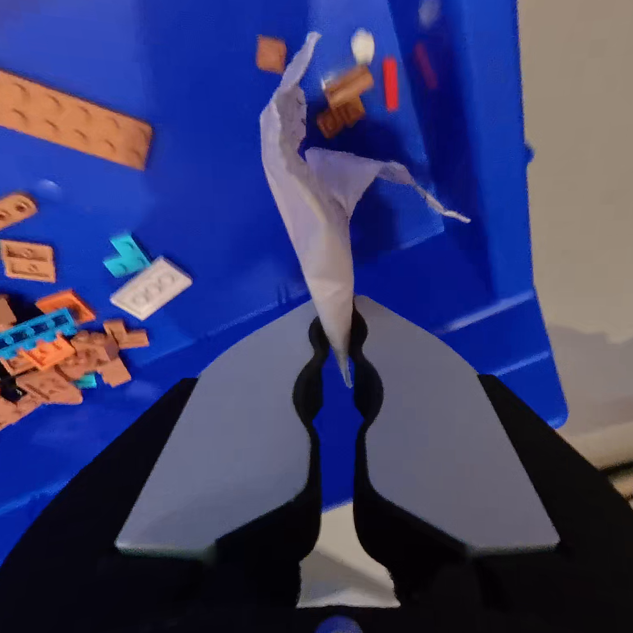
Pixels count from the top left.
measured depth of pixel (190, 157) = 16.7 cm
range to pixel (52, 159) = 16.0 cm
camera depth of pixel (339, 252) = 9.8 cm
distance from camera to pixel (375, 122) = 16.9 cm
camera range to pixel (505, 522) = 6.4 cm
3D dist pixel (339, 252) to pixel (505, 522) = 6.0 cm
